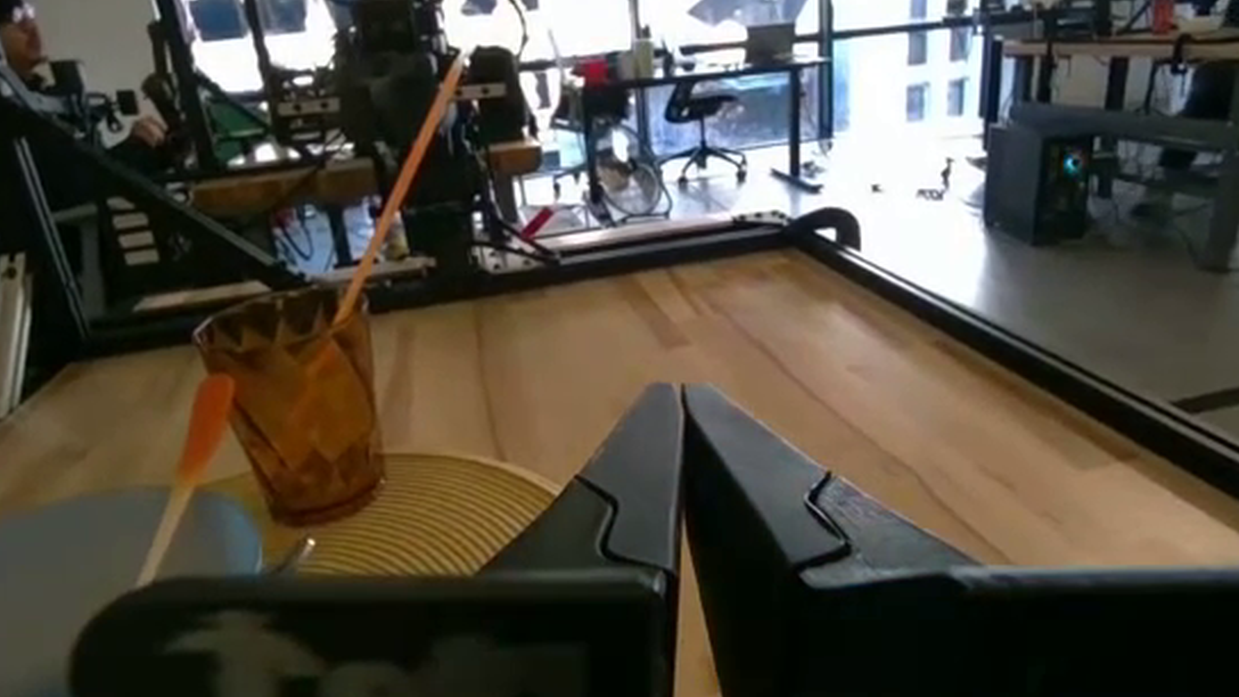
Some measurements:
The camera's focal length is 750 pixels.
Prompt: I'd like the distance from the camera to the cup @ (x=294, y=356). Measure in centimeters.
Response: approximately 36.7 centimeters

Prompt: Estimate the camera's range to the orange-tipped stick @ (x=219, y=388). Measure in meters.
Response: approximately 0.340 meters

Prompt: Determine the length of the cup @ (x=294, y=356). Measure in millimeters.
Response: approximately 131 millimeters

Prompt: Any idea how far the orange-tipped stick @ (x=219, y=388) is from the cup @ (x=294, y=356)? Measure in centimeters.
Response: approximately 3.8 centimeters

